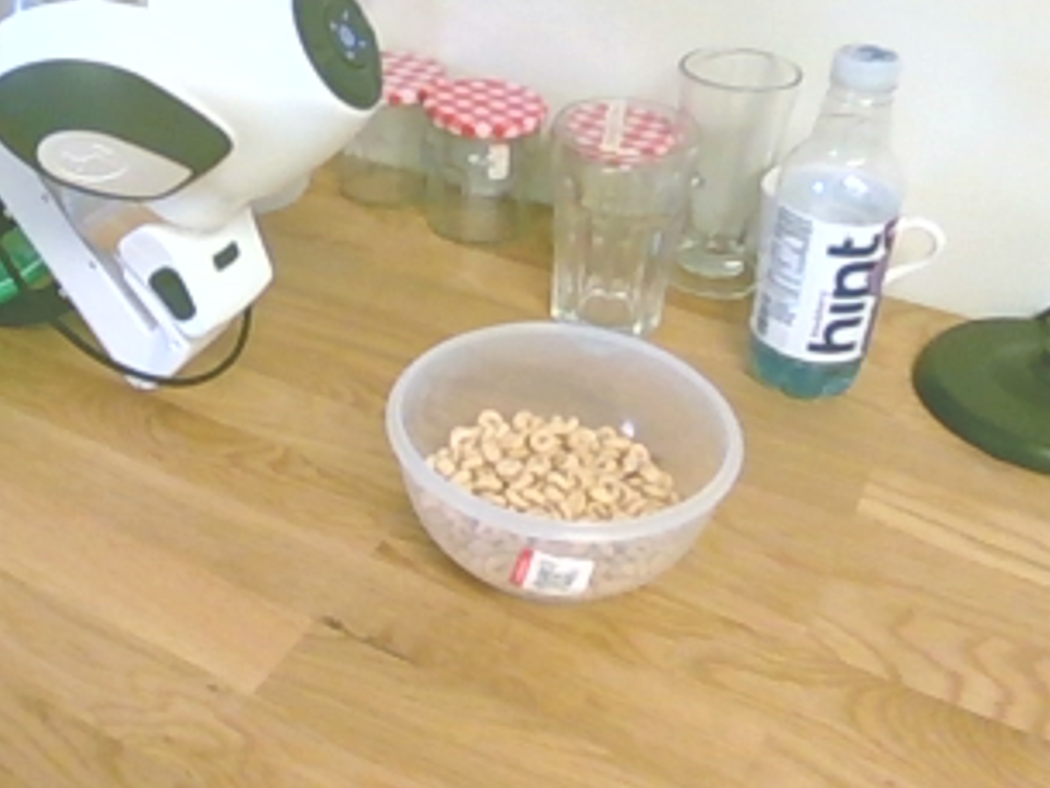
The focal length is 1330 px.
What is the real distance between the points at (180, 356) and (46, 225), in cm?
10.8
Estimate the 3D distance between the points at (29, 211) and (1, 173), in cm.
2.6
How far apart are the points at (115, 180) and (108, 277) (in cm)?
15.0
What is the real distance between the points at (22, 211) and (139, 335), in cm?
9.6
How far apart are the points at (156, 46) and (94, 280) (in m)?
0.214
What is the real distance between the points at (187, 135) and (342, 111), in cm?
7.0
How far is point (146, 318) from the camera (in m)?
0.729
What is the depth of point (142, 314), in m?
0.730
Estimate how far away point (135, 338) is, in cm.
73.7
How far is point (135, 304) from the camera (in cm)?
72.9
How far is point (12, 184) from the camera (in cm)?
73.8
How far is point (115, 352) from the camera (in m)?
0.751
